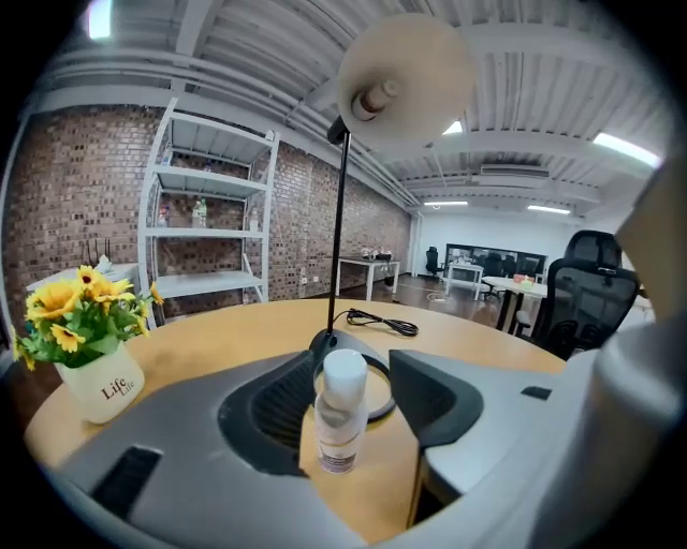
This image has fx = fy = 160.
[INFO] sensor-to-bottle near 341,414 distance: 0.09 meters
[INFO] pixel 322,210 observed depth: 2.59 meters
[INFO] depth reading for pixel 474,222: 4.21 meters
